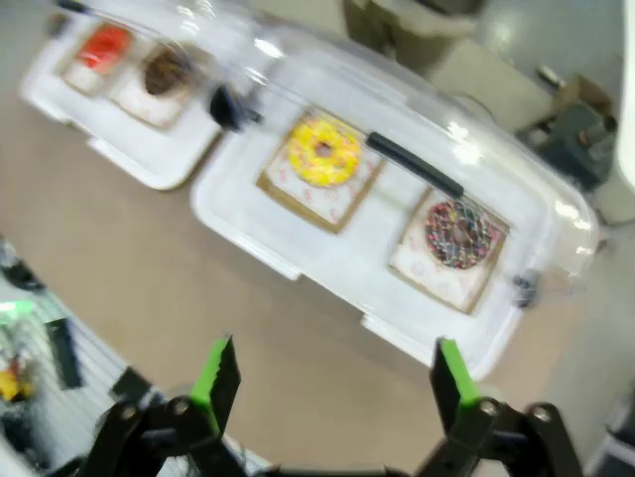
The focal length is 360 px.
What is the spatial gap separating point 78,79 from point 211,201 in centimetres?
38.9

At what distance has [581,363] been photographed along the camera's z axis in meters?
1.212

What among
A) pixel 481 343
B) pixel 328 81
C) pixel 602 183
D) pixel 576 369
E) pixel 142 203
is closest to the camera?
pixel 328 81

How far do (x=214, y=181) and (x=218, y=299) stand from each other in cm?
16.0

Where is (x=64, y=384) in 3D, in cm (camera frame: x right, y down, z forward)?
(-52.9, 28.6, 58.1)

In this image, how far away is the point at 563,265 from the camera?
29.5 cm

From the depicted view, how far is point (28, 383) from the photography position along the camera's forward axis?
0.591 meters

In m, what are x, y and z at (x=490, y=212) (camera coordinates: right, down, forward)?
(0.154, -0.031, 0.295)

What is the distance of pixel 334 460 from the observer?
442 millimetres

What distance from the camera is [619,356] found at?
120.0cm

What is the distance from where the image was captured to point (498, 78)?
55.82 inches

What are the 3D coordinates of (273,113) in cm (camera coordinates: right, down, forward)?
(-6.4, -19.0, 48.6)

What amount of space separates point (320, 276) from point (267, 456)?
10.54 inches

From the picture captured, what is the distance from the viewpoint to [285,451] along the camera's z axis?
445 millimetres

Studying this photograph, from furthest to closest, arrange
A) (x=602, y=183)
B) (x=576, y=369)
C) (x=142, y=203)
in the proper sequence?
(x=576, y=369)
(x=602, y=183)
(x=142, y=203)

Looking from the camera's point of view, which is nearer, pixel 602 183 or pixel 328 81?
pixel 328 81

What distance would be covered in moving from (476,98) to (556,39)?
0.802 metres

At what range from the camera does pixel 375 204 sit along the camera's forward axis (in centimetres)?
47.8

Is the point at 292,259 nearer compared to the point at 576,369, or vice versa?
the point at 292,259

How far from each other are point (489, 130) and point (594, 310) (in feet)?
4.751

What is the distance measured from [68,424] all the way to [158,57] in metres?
0.760

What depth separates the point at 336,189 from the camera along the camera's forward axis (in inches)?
18.83

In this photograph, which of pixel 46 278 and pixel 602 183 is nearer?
pixel 46 278
